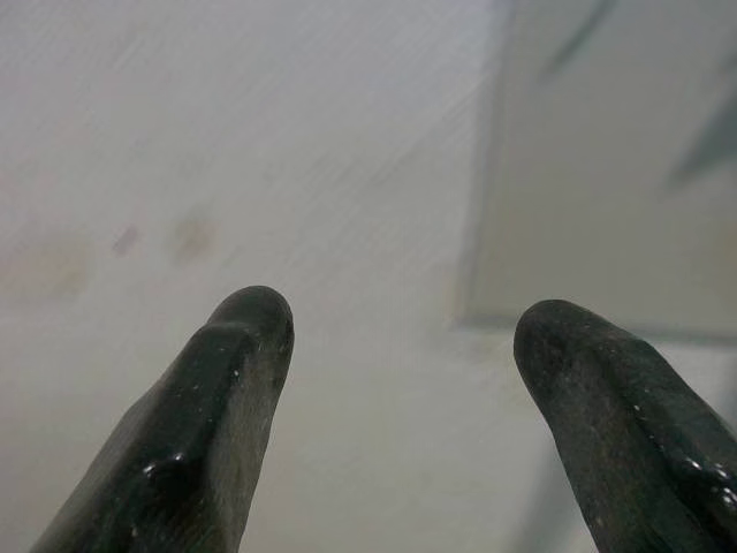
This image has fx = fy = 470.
| the spot at <266, 376> distance to camera (millimetres) | 85 |
| est. distance the spot at <266, 376> to the spot at <606, 254> (millimetres) | 181 |
| deeper of the spot at <98, 294> and the spot at <411, 125> | spot at <98, 294> |
| the spot at <658, 472> distance from viewpoint (millimetres) | 59 |
| depth at the spot at <207, 171> (millimetres) | 233 |
| depth reading for the spot at <606, 254> (millimetres) | 213 |
| the spot at <98, 294>–the spot at <658, 472> distance (millimetres) | 292 |
| the spot at <82, 240> depth from viewpoint (millimetres) | 262 |
